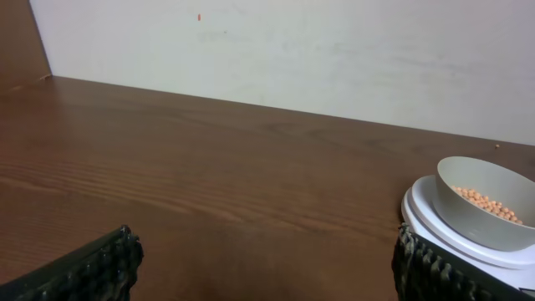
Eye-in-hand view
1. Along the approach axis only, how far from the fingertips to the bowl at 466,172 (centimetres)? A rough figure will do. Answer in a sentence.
In the gripper's forward direction, the gap from the tips to the bowl at 466,172 measures 22 centimetres.
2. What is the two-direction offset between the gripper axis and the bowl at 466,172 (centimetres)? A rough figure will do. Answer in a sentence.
In gripper coordinates, pointing the fingers straight at the bowl at 466,172 calls for a shift of 25 centimetres right and 10 centimetres down.
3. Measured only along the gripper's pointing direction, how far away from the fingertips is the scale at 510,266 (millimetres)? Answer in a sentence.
The forward offset of the scale at 510,266 from the gripper's fingertips along the gripper's axis is 123 millimetres.
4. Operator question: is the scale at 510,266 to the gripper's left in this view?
no
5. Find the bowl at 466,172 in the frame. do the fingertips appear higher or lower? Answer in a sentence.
In the frame, the fingertips appear lower than the bowl at 466,172.
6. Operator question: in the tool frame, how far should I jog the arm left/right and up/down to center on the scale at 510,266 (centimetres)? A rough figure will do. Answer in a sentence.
To center the scale at 510,266 on the tool axis, the gripper moves 24 centimetres right and 15 centimetres down.
